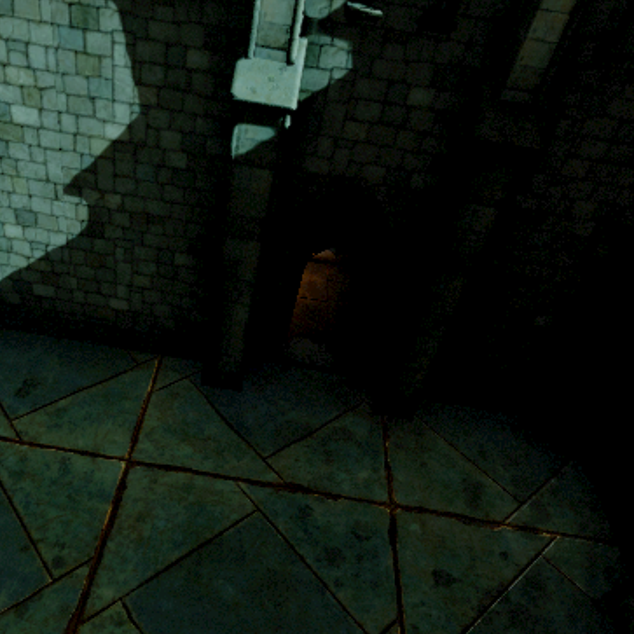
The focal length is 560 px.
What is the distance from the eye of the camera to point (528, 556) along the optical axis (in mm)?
9082

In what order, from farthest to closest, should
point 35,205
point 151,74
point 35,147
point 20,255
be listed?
point 20,255 → point 35,205 → point 35,147 → point 151,74

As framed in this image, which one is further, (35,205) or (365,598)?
(35,205)

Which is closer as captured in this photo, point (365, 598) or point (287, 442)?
point (365, 598)

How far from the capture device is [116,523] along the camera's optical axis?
7862 millimetres

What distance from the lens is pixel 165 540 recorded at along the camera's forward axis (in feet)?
25.8

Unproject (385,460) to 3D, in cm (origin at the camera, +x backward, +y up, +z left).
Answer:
(-981, -245, -110)

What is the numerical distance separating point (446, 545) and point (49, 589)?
5.78 metres

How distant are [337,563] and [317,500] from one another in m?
1.01

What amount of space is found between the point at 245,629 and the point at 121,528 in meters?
2.22

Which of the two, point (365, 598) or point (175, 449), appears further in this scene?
point (175, 449)

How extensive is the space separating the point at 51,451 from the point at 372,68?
7440 millimetres

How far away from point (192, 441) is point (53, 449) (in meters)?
2.23

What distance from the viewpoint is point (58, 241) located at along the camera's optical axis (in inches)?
364

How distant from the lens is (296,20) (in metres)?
6.86

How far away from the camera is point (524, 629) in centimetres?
821

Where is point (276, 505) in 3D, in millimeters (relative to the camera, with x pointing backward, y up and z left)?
(-8694, -2936, 673)

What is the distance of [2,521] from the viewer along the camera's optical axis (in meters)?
7.47

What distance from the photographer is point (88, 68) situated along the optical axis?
7.59 m

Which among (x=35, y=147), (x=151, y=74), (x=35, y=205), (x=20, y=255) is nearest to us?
(x=151, y=74)

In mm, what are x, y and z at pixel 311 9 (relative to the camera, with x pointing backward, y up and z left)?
(-7242, 3963, 109)

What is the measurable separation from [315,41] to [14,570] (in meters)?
8.15

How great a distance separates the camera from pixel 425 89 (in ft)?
25.9
